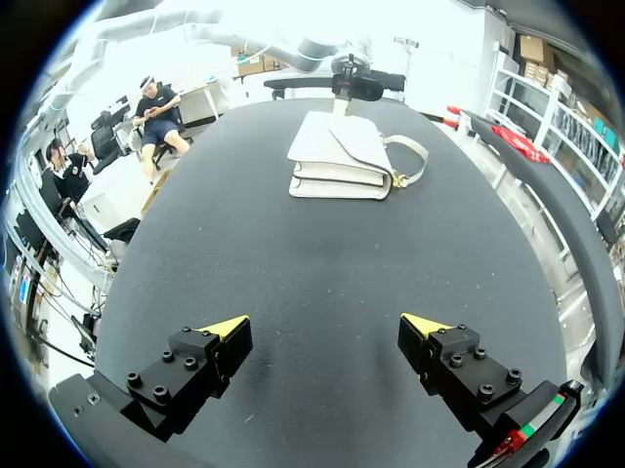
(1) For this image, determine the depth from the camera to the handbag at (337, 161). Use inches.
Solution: 9.3
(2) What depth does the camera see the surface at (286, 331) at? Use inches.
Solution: 6.7
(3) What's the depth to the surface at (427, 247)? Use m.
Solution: 0.228
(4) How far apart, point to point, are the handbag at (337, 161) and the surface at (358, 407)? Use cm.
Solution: 25.8
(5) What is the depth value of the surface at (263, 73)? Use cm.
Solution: 177.9
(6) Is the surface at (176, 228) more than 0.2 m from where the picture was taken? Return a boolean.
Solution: true
